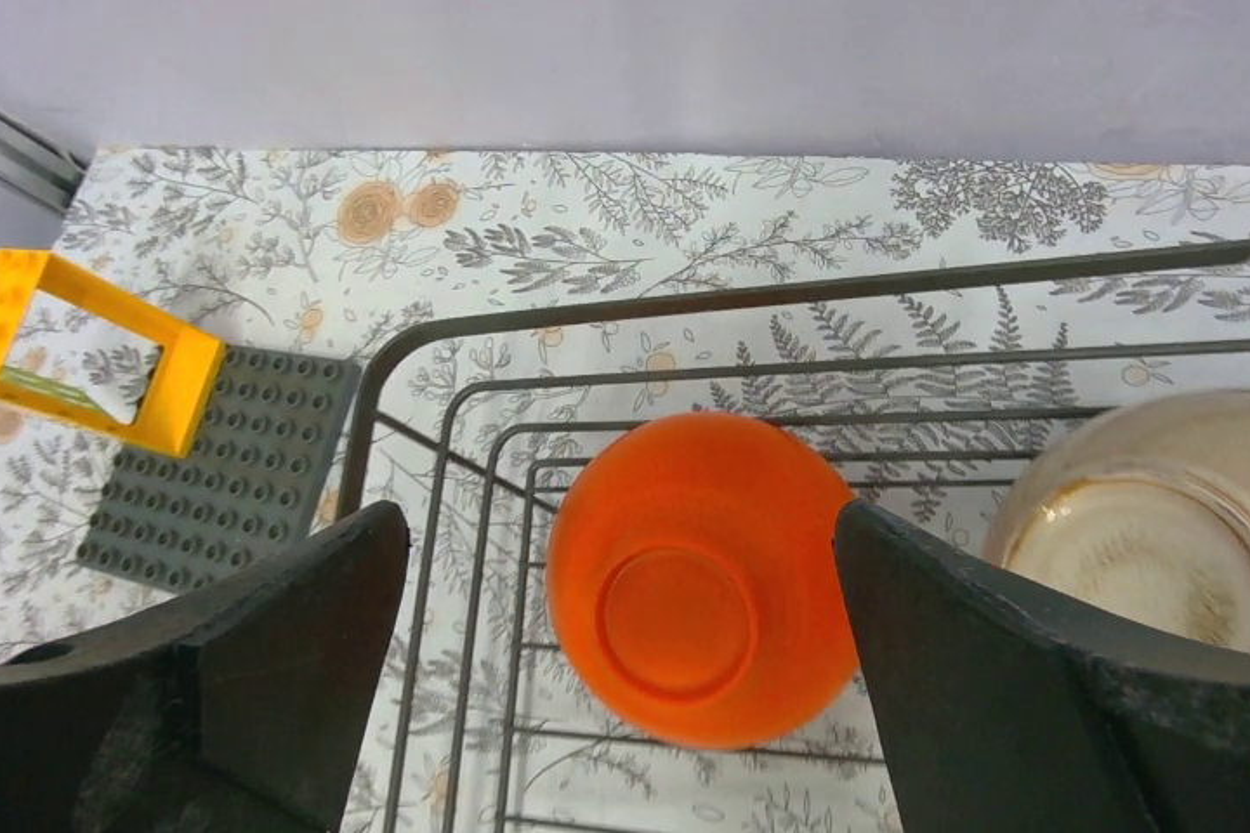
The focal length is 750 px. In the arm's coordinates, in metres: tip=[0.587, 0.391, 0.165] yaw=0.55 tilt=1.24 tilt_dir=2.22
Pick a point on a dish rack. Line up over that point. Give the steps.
Dish rack: pixel (884, 441)
Going straight down, the gripper lands at: (690, 568)
Gap right in the picture: about 0.060 m
Gap up in the picture: about 0.059 m
Picture right, in the arm's axes = (cos(yaw), sin(yaw)) = (cos(0.55), sin(0.55)) = (0.853, 0.523)
Picture up, in the arm's axes = (-sin(yaw), cos(yaw)) = (-0.523, 0.853)
Move = gap right * picture right + gap up * picture up = 0.060 * (0.853, 0.523) + 0.059 * (-0.523, 0.853) = (0.020, 0.082) m
Goal = tip + move = (0.587, 0.391) + (0.020, 0.082) = (0.607, 0.473) m
Distance to move = sqrt(0.020^2 + 0.082^2) = 0.084 m
Lined up already (within 0.02 m)? 0.084 >= 0.02, so no
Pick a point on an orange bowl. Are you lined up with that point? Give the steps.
Orange bowl: pixel (695, 590)
Going straight down, the gripper lands at: (690, 568)
Gap right in the picture: about 0.001 m
Gap up in the picture: about -0.006 m
Picture right, in the arm's axes = (cos(yaw), sin(yaw)) = (cos(0.55), sin(0.55)) = (0.853, 0.523)
Picture up, in the arm's axes = (-sin(yaw), cos(yaw)) = (-0.523, 0.853)
Move = gap right * picture right + gap up * picture up = 0.001 * (0.853, 0.523) + (-0.006) * (-0.523, 0.853) = (0.004, -0.005) m
Goal = tip + move = (0.587, 0.391) + (0.004, -0.005) = (0.591, 0.386) m
Distance to move = sqrt(0.004^2 + (-0.005)^2) = 0.006 m
Lined up (within 0.02 m)? 0.006 < 0.02, so yes
